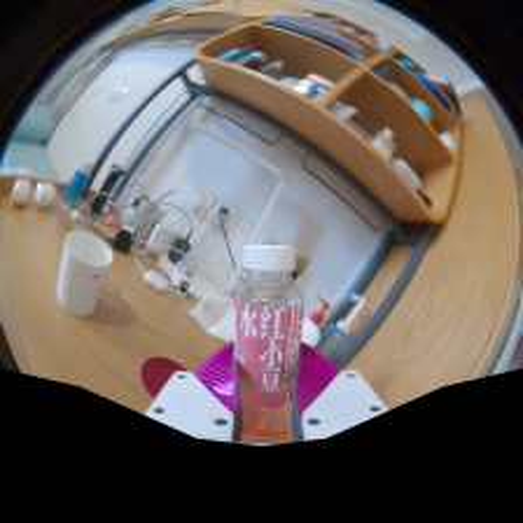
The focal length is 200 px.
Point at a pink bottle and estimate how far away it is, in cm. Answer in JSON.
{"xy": [269, 307], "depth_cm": 10.4}
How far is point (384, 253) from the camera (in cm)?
56.6
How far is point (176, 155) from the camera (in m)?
0.56
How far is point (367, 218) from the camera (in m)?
0.59
